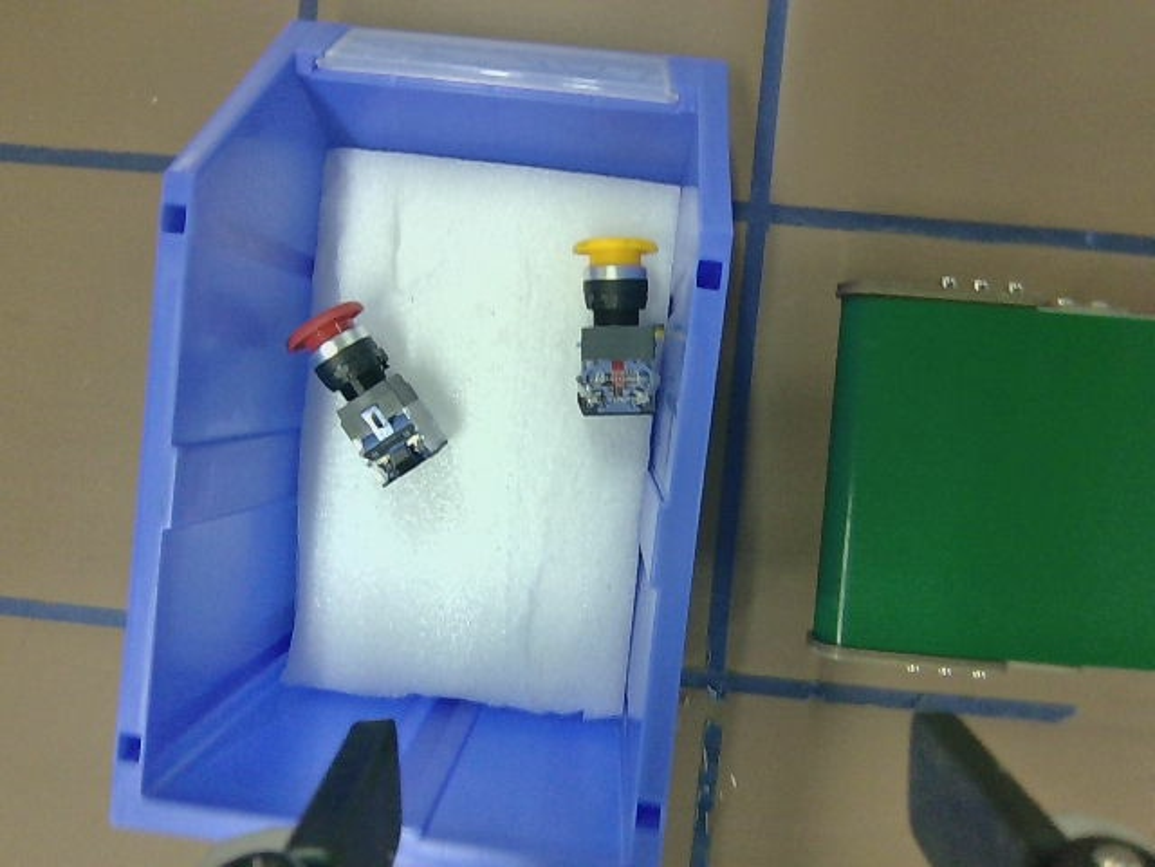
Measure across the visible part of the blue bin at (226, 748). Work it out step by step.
True span ≈ 31.2 cm
Opposite edges: (398, 722), (463, 41)
Span in the image = √((463 − 398)² + (722 − 41)²) = 684 px
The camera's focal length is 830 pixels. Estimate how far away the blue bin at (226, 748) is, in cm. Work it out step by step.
Distance from the camera = focal length × true span ÷ span in the image = 830 × 31.2 ÷ 684 = 37.9 cm
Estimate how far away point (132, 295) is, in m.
0.43
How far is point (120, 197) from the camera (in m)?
0.43
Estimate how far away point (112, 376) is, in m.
0.43
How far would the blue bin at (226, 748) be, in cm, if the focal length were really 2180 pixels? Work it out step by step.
Distance from the camera = focal length × true span ÷ span in the image = 2180 × 31.2 ÷ 684 = 99.4 cm
